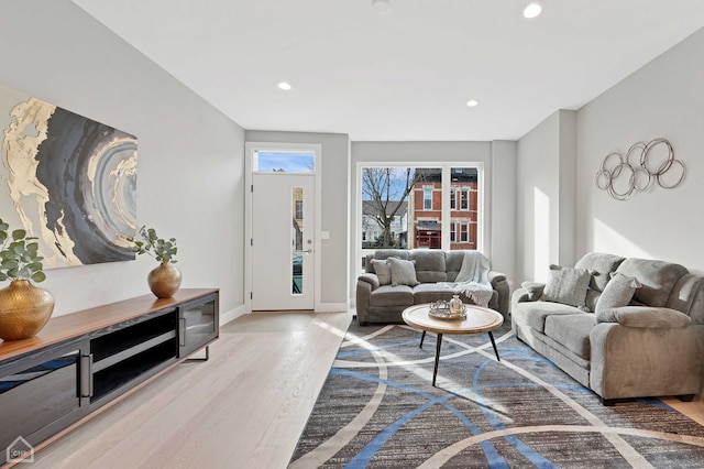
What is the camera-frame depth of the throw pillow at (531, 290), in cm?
321.1
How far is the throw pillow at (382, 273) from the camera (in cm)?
431.6
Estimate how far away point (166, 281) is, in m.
2.461
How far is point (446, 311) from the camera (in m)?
2.703
